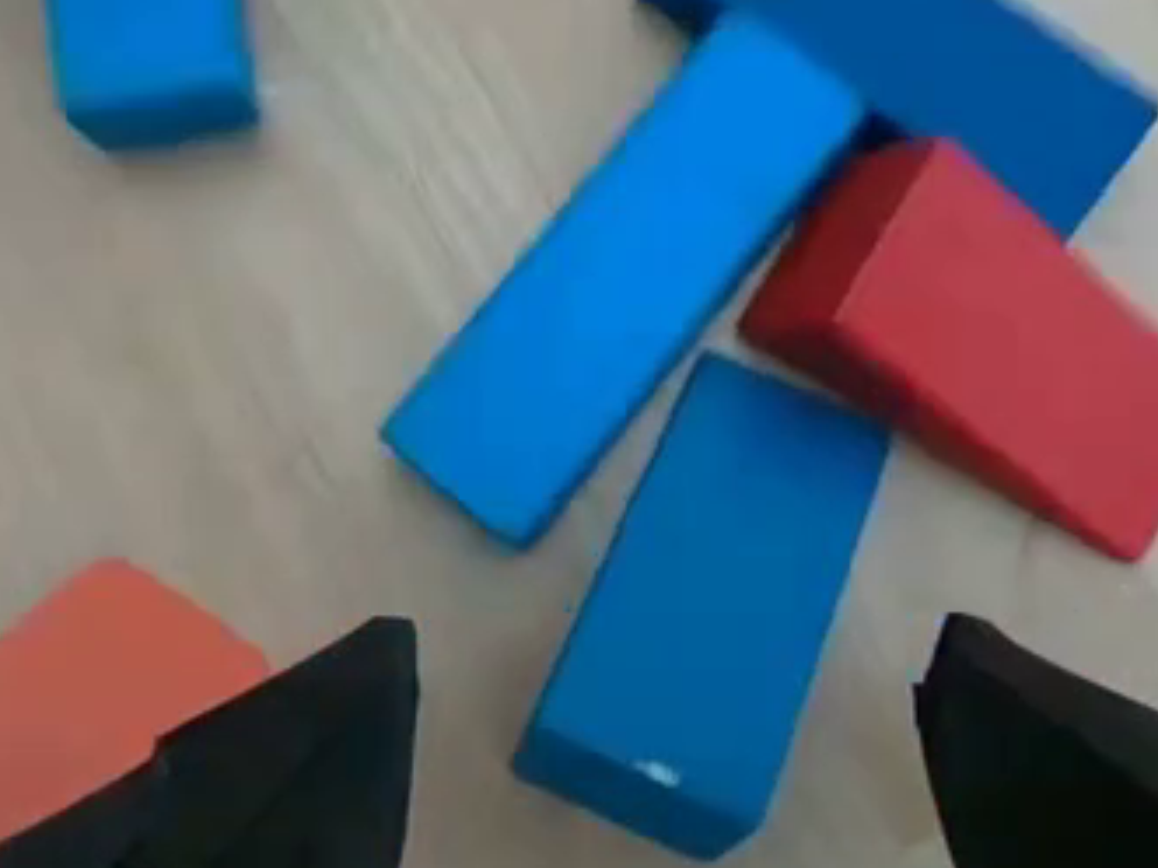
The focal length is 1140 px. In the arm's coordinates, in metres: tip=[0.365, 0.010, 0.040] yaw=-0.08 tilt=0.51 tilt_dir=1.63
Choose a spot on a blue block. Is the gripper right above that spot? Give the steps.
Blue block: pixel (704, 600)
Spot straight below the gripper: (678, 653)
Offset right in the picture ≈ 0.004 m
Offset up in the picture ≈ 0.006 m
Picture right, in the arm's axes = (cos(yaw), sin(yaw)) = (cos(-0.08), sin(-0.08)) = (0.997, -0.080)
Picture up, in the arm's axes = (-sin(yaw), cos(yaw)) = (0.080, 0.997)
Move = offset right × picture right + offset up × picture up = 0.004 × (0.997, -0.080) + 0.006 × (0.080, 0.997) = (0.004, 0.006) m
Target = tip + move = (0.365, 0.010) + (0.004, 0.006) = (0.369, 0.016) m
Distance to move = √(0.004² + 0.006²) = 0.007 m
Lined up (within 0.02 m)? 0.007 < 0.02, so yes
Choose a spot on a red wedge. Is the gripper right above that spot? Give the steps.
Red wedge: pixel (988, 344)
Spot straight below the gripper: (678, 653)
Offset right in the picture ≈ 0.040 m
Offset up in the picture ≈ 0.038 m
Picture right, in the arm's axes = (cos(yaw), sin(yaw)) = (cos(-0.08), sin(-0.08)) = (0.997, -0.080)
Picture up, in the arm's axes = (-sin(yaw), cos(yaw)) = (0.080, 0.997)
Move = offset right × picture right + offset up × picture up = 0.040 × (0.997, -0.080) + 0.038 × (0.080, 0.997) = (0.043, 0.035) m
Target = tip + move = (0.365, 0.010) + (0.043, 0.035) = (0.408, 0.045) m
Distance to move = √(0.043² + 0.035²) = 0.055 m
Lined up (within 0.02 m)? 0.055 ≥ 0.02, so no
